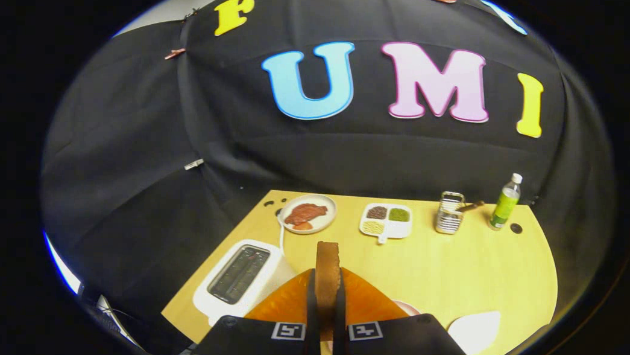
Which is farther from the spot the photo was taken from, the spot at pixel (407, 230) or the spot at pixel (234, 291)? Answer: the spot at pixel (407, 230)
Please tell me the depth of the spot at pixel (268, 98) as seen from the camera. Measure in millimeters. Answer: 663mm
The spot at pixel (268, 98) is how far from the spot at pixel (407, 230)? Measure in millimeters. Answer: 690mm
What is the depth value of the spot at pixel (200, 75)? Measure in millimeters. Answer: 683mm
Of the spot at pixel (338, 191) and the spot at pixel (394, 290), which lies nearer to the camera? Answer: the spot at pixel (394, 290)
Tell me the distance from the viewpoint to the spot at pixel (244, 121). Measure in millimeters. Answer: 750mm
